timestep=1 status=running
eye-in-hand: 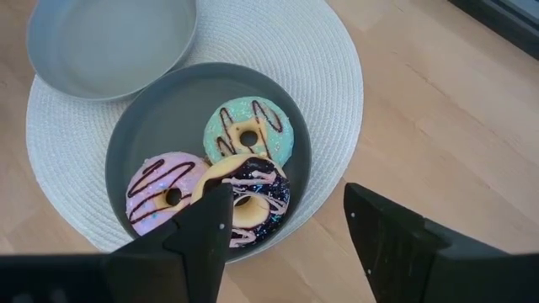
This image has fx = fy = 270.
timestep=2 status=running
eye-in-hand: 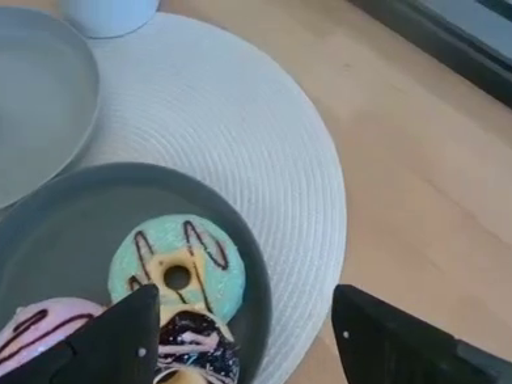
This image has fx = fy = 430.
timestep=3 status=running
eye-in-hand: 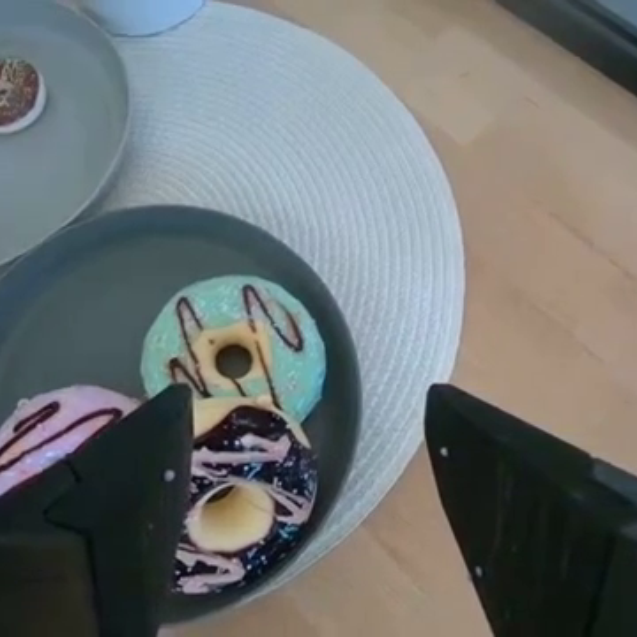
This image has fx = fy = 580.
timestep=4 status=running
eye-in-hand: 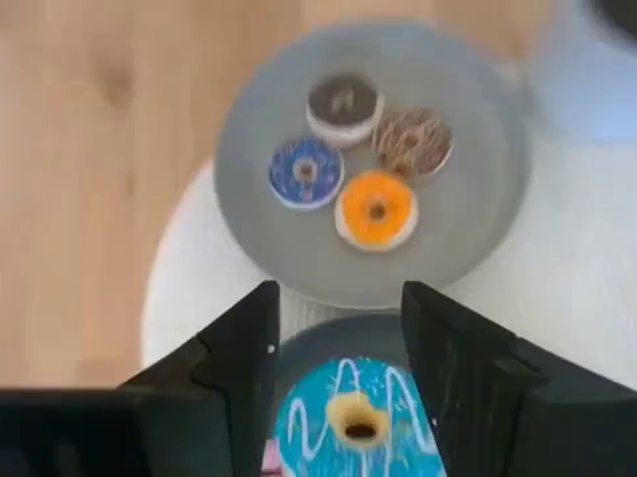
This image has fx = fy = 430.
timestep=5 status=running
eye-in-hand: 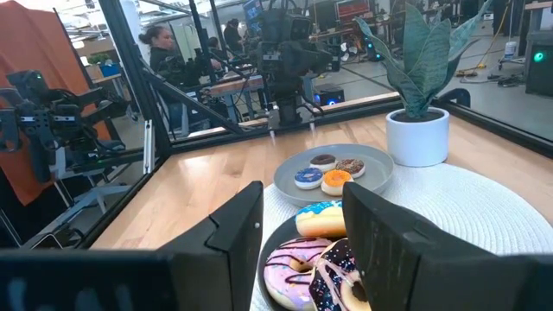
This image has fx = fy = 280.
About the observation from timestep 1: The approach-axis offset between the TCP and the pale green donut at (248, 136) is 15.0 cm.
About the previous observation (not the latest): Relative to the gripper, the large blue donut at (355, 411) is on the right.
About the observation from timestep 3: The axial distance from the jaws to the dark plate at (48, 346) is 17.2 cm.
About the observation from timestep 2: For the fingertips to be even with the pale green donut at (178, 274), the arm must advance 14.1 cm.
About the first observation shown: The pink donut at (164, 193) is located 16.4 cm from the end effector's fingertips.
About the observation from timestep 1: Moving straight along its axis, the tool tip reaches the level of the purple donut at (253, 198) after 9.4 cm.
